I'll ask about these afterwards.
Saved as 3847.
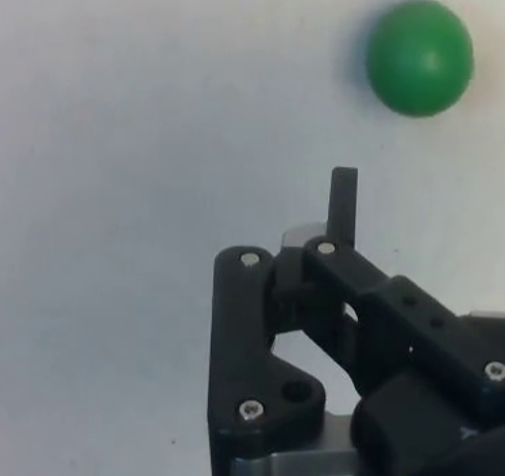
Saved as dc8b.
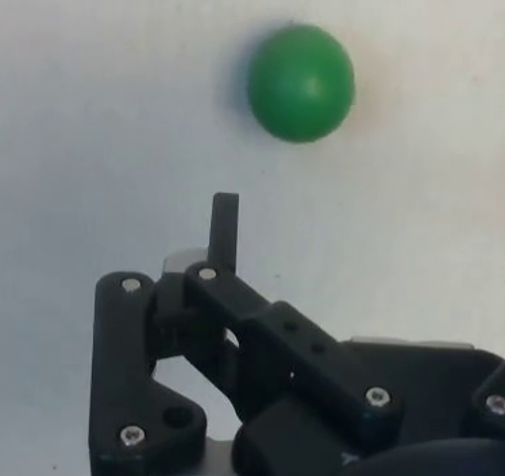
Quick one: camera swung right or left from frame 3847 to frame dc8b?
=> Right.
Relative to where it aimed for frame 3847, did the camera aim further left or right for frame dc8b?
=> Right.
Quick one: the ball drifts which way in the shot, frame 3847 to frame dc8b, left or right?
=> Left.
